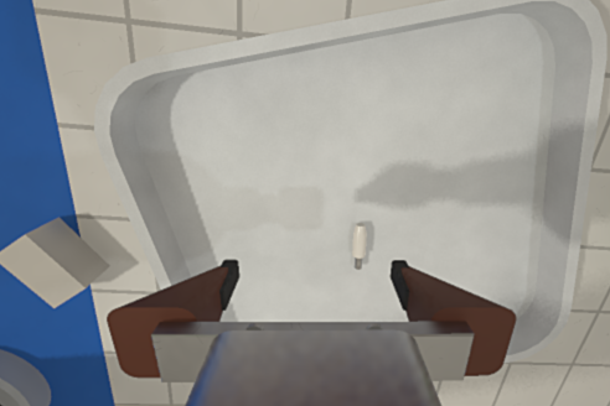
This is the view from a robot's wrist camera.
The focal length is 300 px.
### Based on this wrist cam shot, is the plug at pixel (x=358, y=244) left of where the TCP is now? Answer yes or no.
No.

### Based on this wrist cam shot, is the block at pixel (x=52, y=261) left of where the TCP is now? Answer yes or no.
Yes.

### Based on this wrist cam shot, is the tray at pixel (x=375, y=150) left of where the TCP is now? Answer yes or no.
No.

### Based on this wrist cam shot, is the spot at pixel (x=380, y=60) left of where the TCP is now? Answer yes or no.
No.

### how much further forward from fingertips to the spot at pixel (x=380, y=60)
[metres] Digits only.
0.073

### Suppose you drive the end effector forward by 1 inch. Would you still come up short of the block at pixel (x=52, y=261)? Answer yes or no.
Yes.

